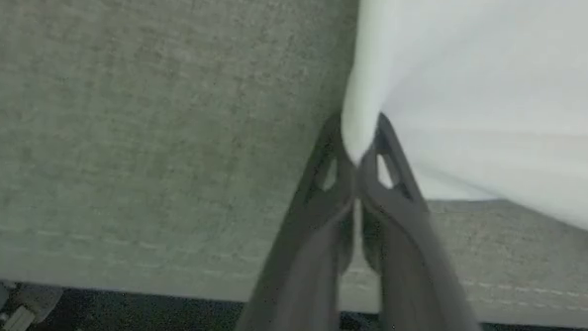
Prompt: From this vantage point, how far off is the surface at [277, 189]?
Response: around 4.2 inches

Prompt: Can you estimate how far the surface at [0, 134] is from the surface at [539, 1]?
Response: around 4.4 inches

Prompt: How far is the surface at [277, 189] located from the surface at [61, 26]?
Response: around 2.0 inches

Prompt: What's farther from the viewpoint: the surface at [61, 26] or the surface at [136, 278]?
Response: the surface at [136, 278]

Prompt: please estimate depth for the surface at [562, 59]
Response: around 4.2 inches

Prompt: Depth to the surface at [539, 1], please.
Response: around 4.0 inches

Prompt: How far is the surface at [89, 138] from where the picture was taken?
Response: around 3.7 inches

Prompt: Please compute the straight-line distance between the surface at [562, 59] and the surface at [89, 138].
Response: around 4.1 inches

